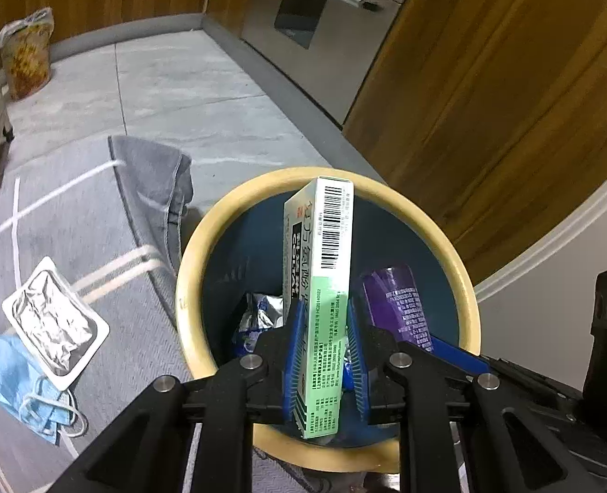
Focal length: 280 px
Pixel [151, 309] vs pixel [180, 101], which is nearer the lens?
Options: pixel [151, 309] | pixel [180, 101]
pixel [151, 309]
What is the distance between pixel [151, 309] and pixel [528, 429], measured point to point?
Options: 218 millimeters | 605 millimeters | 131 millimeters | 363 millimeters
218 millimeters
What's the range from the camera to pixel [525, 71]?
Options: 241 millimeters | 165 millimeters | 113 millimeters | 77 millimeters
241 millimeters
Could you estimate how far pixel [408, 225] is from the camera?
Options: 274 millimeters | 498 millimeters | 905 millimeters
274 millimeters
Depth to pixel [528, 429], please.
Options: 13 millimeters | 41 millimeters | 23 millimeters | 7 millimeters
41 millimeters
